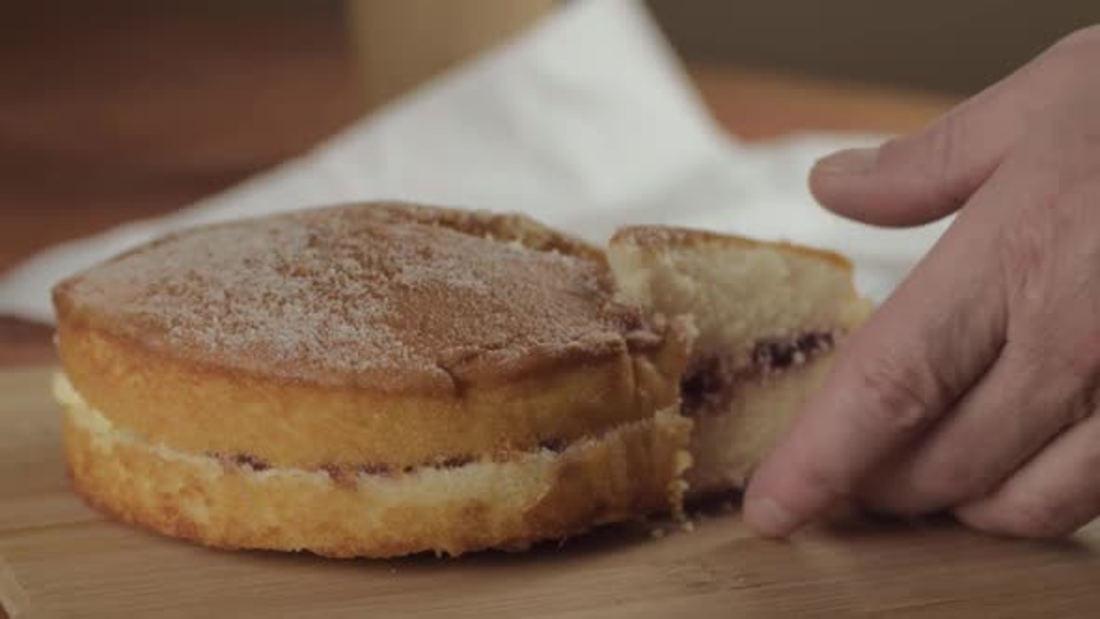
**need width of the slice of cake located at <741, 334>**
Around 6.5 cm

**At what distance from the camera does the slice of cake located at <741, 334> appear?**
Around 78.8 cm

